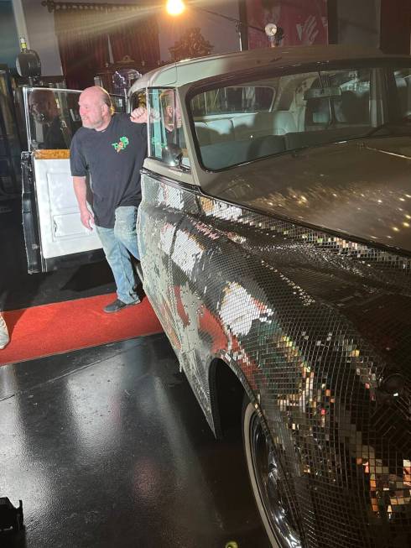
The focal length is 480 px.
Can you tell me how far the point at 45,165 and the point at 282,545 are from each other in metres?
3.43

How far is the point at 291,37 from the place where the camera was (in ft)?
35.0

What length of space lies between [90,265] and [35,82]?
2.14m

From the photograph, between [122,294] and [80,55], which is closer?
[122,294]

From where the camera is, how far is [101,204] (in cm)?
388

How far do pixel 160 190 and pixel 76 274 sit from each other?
2.82m

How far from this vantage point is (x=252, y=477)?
184 cm

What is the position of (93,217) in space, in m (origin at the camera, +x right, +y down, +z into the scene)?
(-0.95, -0.48, 4.05)

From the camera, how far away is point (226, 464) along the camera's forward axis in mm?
2287

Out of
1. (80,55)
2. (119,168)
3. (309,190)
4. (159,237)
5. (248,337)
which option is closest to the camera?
(248,337)

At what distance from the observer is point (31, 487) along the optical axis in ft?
7.47

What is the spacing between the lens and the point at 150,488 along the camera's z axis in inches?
86.4

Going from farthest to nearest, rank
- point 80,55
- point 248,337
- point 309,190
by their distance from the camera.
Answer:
point 80,55 > point 309,190 > point 248,337

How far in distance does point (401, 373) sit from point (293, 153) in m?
1.60

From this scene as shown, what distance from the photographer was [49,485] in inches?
89.8

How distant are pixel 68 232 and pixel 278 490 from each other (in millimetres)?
3198

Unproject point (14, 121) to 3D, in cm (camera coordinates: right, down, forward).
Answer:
(-373, -298, 932)

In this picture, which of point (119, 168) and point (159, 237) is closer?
point (159, 237)

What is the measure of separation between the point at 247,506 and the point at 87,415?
116cm

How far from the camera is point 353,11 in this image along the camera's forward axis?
27.4ft

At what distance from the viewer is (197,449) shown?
2410mm

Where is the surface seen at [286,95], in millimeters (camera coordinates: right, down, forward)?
(504, -1112, 2971)
